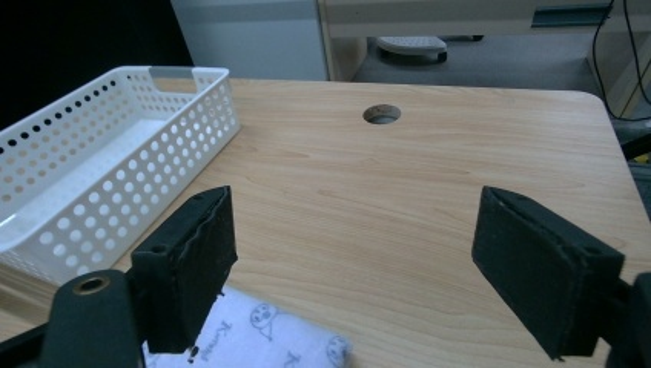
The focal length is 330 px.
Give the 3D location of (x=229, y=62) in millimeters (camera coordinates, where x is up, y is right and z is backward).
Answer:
(601, -462, -1624)

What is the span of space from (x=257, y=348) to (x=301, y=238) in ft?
0.363

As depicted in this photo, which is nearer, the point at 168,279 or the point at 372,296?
the point at 168,279

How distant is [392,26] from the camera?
132.4 cm

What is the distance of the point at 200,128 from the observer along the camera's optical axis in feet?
1.242

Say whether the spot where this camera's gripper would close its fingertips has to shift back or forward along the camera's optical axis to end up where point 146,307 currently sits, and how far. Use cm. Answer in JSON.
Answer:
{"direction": "back", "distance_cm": 4.7}

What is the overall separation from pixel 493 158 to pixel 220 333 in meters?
0.299

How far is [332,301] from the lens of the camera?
0.252 metres

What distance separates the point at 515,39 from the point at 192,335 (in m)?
2.219

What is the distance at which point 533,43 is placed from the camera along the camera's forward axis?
5.734ft

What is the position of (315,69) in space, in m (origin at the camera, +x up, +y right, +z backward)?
(0.530, -0.039, -1.528)

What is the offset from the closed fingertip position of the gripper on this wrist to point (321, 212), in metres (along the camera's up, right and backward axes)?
(-0.018, -0.011, -0.209)

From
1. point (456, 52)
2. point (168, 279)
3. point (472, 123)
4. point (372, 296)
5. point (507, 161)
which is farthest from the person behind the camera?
point (456, 52)

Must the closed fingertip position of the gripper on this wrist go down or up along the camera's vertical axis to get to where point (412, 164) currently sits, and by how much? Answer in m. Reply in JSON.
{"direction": "up", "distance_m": 0.029}

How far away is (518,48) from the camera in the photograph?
5.692 ft

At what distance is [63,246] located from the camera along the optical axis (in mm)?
261

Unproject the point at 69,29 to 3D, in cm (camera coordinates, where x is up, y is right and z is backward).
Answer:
(49.8, -81.4, -105.9)

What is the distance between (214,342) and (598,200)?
32.6cm

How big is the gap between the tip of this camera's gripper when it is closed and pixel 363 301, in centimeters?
15.8

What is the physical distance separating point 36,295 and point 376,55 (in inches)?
75.41

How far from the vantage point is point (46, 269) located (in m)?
0.254

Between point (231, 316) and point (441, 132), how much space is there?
0.971 ft

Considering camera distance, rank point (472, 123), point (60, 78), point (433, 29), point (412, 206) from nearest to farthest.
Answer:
point (412, 206) → point (472, 123) → point (60, 78) → point (433, 29)

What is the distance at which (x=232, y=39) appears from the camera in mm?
1536

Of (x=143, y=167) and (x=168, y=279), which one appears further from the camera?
(x=143, y=167)

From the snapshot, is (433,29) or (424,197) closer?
(424,197)

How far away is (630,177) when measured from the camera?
29.7 centimetres
